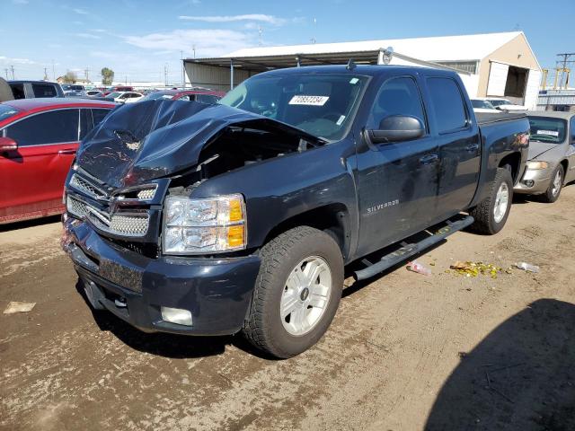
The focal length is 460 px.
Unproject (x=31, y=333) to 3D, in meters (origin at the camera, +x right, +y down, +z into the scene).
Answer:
(-1.90, 0.88, 3.39)

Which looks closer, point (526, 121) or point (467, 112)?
point (467, 112)

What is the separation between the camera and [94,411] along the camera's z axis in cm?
257

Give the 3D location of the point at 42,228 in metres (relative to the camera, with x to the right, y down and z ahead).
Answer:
(-3.19, 0.17, 5.93)

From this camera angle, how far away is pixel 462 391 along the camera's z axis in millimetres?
2803

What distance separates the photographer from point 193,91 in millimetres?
14492

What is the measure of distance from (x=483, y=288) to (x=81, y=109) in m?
5.55

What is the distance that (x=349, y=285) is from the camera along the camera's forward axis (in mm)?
4371

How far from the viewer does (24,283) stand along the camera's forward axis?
4258 millimetres

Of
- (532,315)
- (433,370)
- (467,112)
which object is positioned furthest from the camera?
(467,112)

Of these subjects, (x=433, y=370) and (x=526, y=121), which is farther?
(x=526, y=121)

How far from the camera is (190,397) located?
8.90 feet

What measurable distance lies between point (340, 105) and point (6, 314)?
315cm

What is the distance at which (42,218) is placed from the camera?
6.34 metres

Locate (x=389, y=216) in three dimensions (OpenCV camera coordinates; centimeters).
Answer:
(82, 1, 368)

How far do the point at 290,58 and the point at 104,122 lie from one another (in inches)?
1200

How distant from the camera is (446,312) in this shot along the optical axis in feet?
12.6

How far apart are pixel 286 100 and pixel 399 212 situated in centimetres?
138

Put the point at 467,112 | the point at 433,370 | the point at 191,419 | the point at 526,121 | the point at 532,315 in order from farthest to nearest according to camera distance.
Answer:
1. the point at 526,121
2. the point at 467,112
3. the point at 532,315
4. the point at 433,370
5. the point at 191,419

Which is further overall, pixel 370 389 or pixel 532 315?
pixel 532 315

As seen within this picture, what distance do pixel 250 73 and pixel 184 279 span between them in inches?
1715

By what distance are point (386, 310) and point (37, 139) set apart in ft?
15.7

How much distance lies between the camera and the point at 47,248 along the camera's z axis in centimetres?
520
